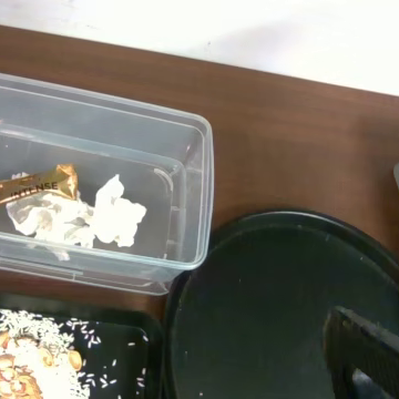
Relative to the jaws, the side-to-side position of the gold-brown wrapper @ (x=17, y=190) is 15 centimeters left.
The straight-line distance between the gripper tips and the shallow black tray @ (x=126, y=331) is 32 centimeters.
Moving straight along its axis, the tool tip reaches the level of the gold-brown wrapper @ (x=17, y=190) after 30 centimeters.
